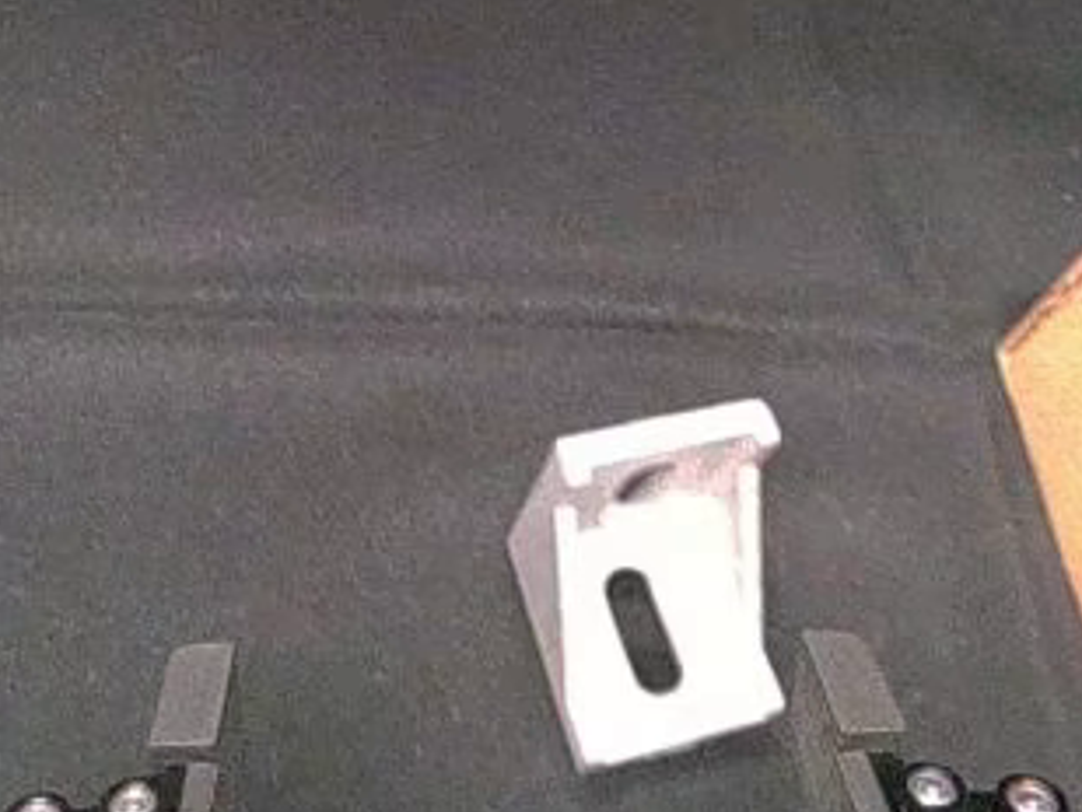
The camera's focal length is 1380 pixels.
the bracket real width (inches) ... 1.5
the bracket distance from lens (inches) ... 9.0
